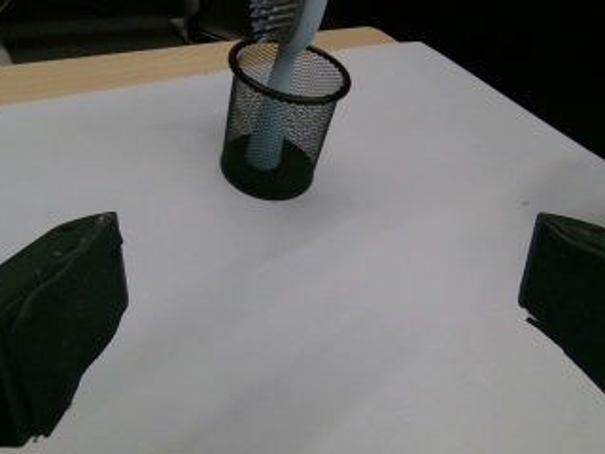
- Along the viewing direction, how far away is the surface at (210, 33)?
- Approximately 1.002 m.
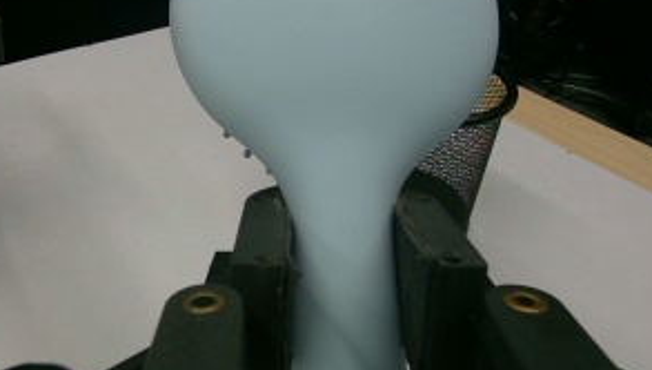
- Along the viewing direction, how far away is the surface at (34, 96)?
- Approximately 0.414 m.
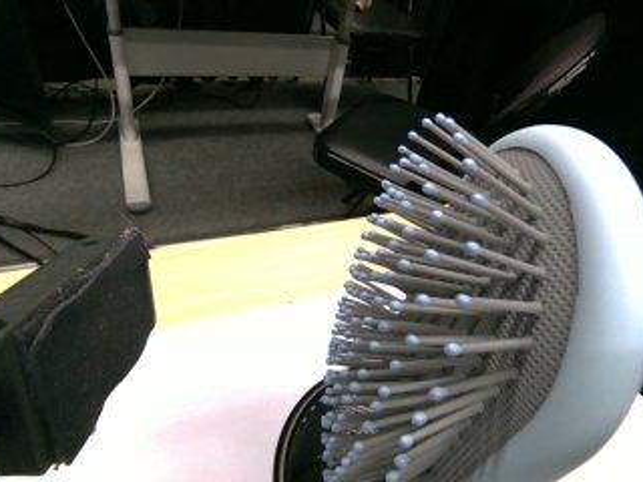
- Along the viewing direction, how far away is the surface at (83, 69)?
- Approximately 1.568 m.
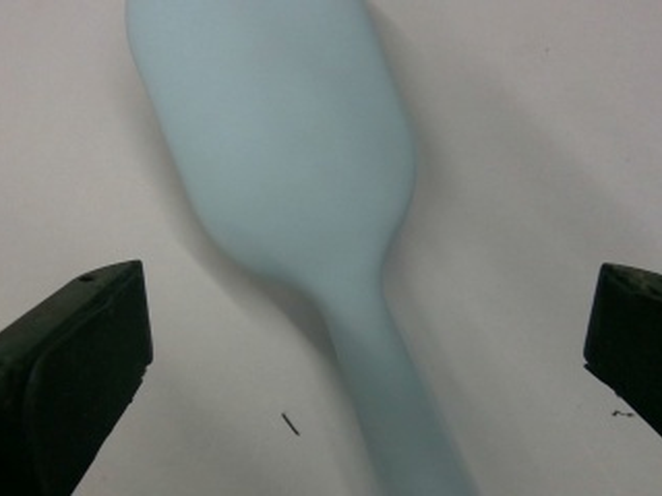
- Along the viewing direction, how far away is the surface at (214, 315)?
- Approximately 0.164 m.
